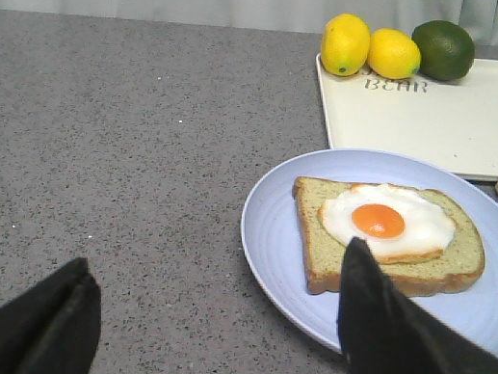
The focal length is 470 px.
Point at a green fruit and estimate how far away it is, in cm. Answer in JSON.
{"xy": [446, 45], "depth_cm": 59.1}
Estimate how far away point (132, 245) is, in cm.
39.0
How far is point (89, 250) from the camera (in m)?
0.38
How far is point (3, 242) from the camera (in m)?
0.39
